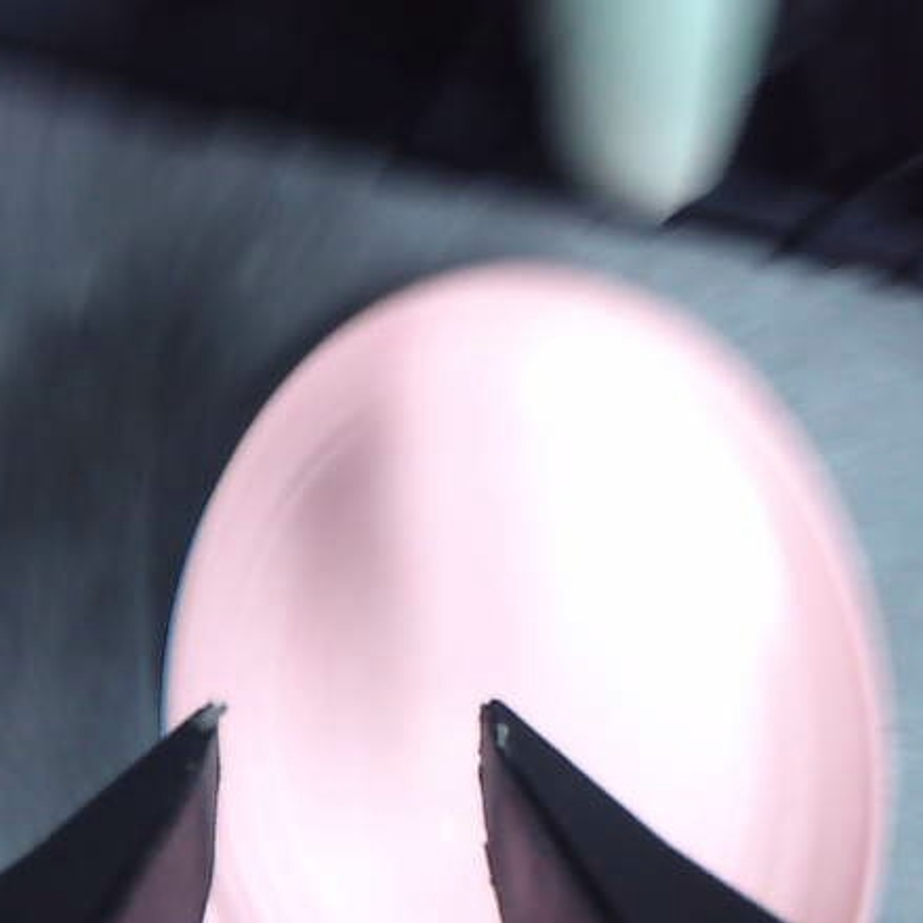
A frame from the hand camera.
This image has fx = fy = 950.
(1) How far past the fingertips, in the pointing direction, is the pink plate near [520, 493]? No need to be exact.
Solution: 13 cm
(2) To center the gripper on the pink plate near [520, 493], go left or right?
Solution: right
